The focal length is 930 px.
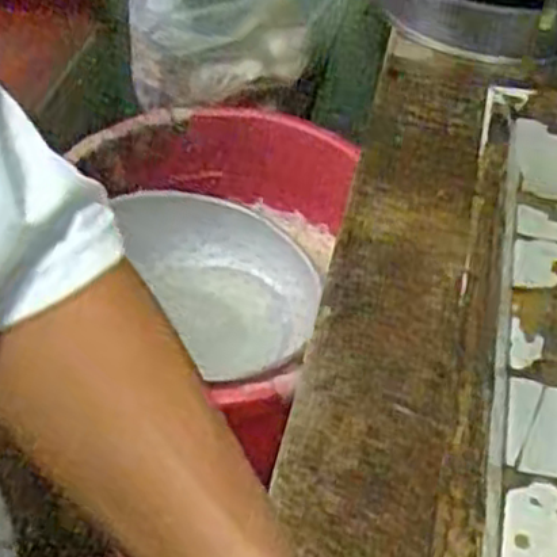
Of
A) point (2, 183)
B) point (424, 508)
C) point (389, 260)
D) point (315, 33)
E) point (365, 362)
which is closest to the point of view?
point (2, 183)

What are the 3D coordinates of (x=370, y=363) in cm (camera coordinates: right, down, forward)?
(7.0, 6.4, 70.1)

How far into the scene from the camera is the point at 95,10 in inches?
50.82

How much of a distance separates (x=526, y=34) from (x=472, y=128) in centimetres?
14.6

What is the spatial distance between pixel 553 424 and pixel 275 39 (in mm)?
668

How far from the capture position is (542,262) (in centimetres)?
93.3

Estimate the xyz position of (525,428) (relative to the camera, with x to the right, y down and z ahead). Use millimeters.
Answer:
(210, 128, 787)

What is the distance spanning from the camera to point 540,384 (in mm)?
823

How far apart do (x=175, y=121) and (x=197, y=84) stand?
0.228ft

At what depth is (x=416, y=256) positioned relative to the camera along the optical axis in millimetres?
786

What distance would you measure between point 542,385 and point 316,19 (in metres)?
0.594

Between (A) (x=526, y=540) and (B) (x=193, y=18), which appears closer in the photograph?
(A) (x=526, y=540)

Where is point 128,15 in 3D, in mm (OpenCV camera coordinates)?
(-209, -365, 1281)

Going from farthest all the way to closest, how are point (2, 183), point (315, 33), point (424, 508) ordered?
point (315, 33), point (424, 508), point (2, 183)

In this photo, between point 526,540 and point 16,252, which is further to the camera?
point 526,540

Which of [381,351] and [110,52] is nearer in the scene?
[381,351]

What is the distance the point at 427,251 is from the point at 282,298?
478mm

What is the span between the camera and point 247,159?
1.318 metres

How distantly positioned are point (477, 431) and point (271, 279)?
2.042 ft

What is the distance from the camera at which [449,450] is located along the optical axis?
0.644 m

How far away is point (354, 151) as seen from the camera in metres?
1.232

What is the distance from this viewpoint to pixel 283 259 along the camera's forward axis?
1251 mm

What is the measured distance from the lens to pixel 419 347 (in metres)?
0.710
